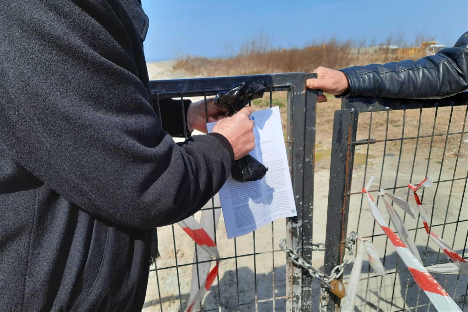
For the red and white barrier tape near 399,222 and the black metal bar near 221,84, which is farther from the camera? The more distant is the red and white barrier tape.
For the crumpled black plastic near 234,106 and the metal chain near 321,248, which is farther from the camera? The more distant is the metal chain.
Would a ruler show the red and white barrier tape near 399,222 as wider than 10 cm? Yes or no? no
